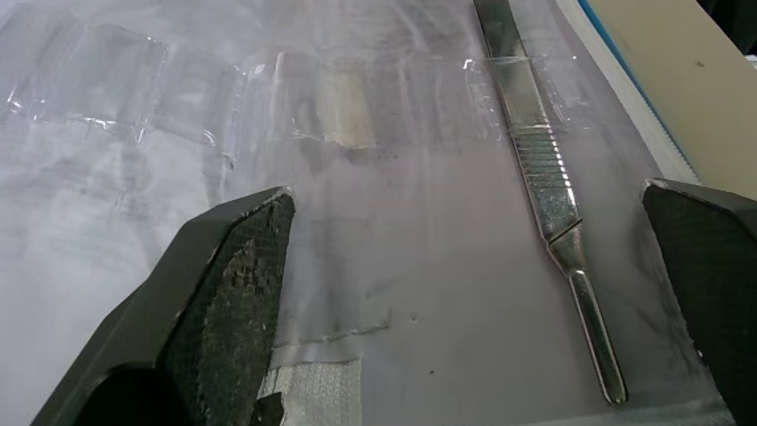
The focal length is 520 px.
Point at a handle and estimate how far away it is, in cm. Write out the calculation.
Position in the image: (609, 372)
Endpoints: (577, 269), (618, 404)
Size in pixels = √((618 - 577)² + (404 - 269)²) = 141 px
Real size ≈ 2.2 cm
Depth = focal length · real size / size in pixels = 520 · 2.2 / 141 = 8.1 cm
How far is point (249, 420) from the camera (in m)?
0.074
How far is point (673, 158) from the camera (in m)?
0.111
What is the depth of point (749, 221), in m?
0.071
